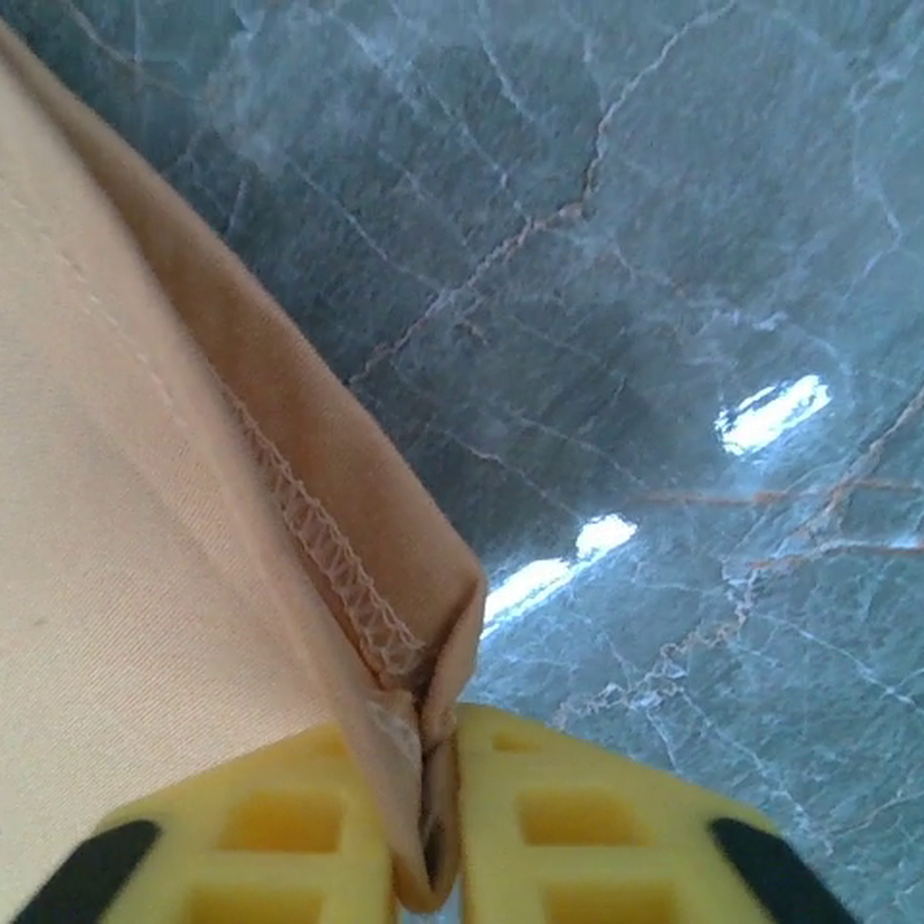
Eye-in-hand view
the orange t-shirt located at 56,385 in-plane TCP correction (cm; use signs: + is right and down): [-5.0, -3.7]
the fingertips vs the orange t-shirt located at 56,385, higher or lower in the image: lower
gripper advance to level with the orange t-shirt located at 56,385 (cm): 2.6
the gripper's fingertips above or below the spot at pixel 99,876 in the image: above
